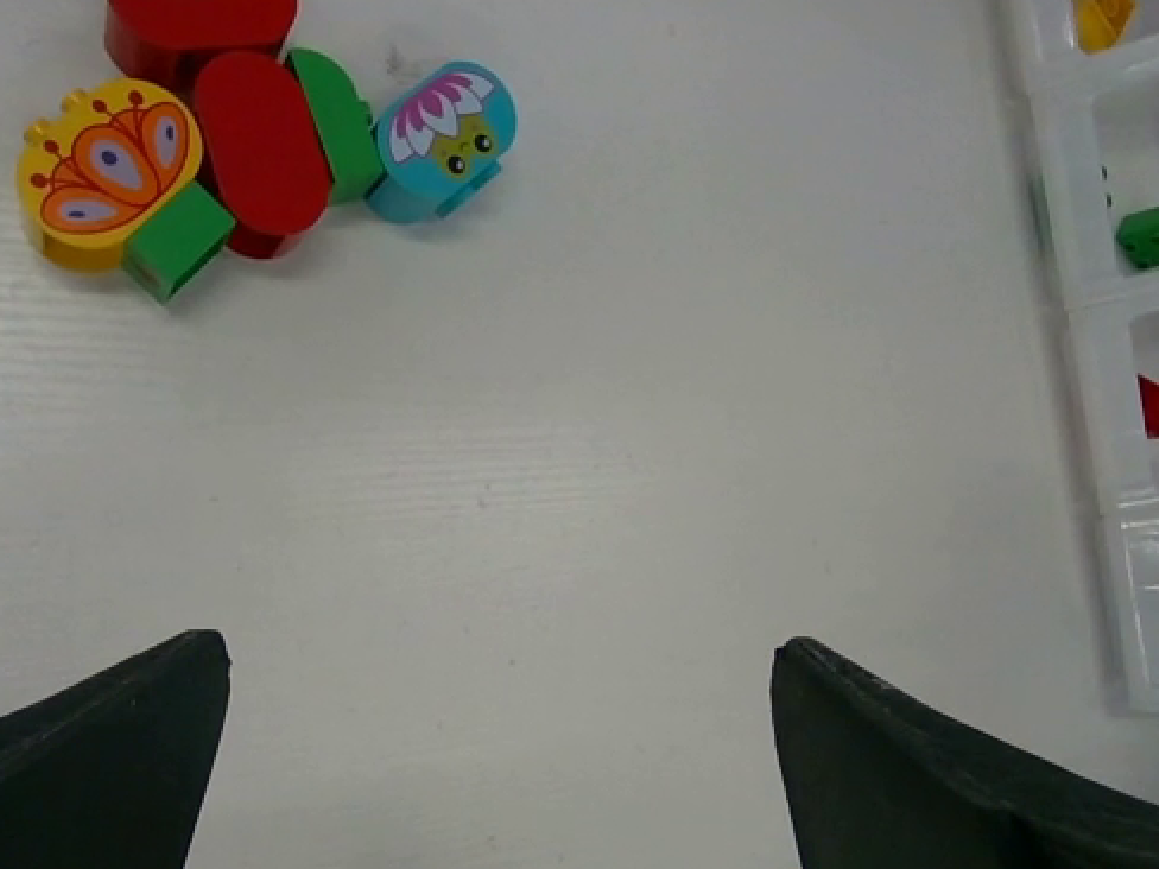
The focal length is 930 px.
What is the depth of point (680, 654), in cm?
42.7
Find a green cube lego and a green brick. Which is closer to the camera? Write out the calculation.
Green cube lego: pixel (1157, 236), depth ≈ 56.0 cm
Green brick: pixel (191, 226), depth ≈ 30.3 cm
Depths: 30.3 < 56.0
Closer to the camera: green brick
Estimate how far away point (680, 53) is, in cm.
43.0
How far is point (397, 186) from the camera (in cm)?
33.8
